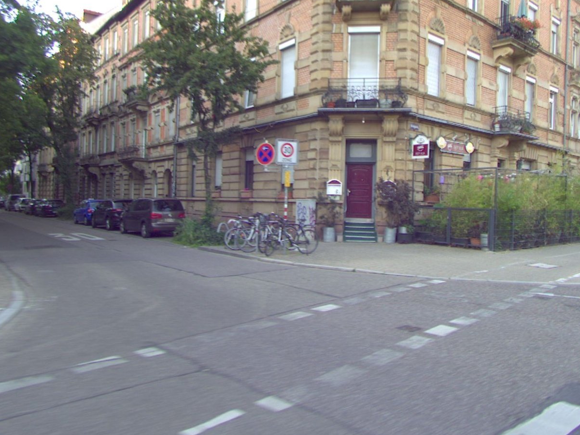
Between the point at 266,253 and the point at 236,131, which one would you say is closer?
the point at 266,253

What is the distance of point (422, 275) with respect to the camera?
10.4 meters

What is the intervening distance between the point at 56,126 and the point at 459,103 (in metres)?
29.2

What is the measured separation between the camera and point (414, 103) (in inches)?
679

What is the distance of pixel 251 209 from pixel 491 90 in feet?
37.5

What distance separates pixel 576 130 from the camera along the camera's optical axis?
28010 mm

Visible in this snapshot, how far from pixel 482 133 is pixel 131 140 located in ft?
76.7

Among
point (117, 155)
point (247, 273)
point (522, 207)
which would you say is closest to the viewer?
point (247, 273)

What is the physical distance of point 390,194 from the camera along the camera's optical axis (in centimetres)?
1619

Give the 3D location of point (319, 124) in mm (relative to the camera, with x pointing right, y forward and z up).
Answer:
(1059, 17316, 3240)

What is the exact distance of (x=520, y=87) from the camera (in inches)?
896

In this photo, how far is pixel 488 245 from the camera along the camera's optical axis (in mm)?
15083

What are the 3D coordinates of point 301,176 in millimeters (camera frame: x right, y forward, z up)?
(390, 18159, 1501)

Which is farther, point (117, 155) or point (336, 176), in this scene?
point (117, 155)

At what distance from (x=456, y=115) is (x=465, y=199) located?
470 centimetres

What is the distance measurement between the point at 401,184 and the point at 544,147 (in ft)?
39.0

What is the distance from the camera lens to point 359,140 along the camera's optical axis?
58.4ft

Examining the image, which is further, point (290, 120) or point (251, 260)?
point (290, 120)

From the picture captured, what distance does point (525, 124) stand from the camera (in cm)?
2177

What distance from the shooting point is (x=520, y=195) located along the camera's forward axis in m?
15.9

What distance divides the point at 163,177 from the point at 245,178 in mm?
8799

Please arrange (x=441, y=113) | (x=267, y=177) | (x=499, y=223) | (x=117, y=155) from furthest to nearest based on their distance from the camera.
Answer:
(x=117, y=155)
(x=267, y=177)
(x=441, y=113)
(x=499, y=223)

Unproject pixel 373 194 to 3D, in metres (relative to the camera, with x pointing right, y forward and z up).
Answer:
(3.06, 17.90, 0.81)
